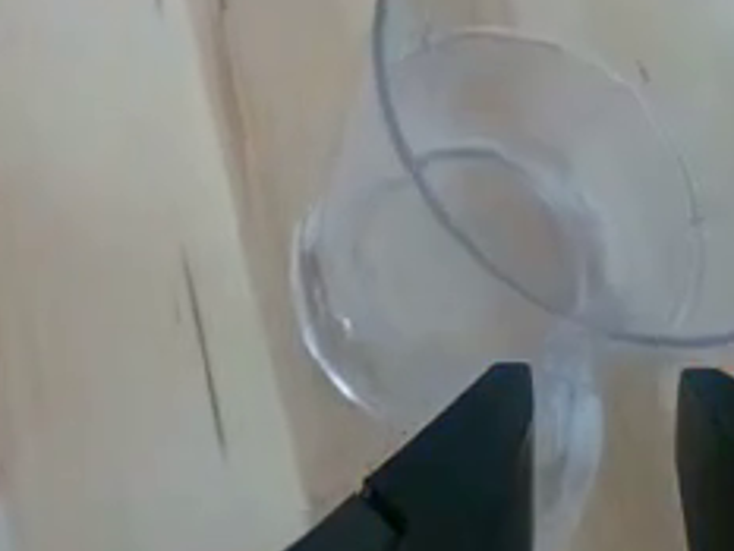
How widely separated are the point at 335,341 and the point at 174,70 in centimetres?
6.2

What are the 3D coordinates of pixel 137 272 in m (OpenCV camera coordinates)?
(-0.040, -0.001, 0.190)

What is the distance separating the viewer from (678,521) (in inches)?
7.77

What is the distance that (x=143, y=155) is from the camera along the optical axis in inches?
7.79

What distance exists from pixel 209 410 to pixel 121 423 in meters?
0.015

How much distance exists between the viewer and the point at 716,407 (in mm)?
90

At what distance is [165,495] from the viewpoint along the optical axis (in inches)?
7.04

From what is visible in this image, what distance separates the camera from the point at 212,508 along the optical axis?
180 millimetres

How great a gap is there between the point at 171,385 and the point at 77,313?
20mm

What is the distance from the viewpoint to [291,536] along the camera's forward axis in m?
0.181

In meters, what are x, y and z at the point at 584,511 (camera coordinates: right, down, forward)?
(0.042, 0.045, 0.194)

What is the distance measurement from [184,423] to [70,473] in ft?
0.064

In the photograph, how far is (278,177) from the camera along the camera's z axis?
203 mm

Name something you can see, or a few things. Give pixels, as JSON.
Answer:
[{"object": "glass cup", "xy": [584, 143]}]

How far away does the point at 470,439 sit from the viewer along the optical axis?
86 millimetres
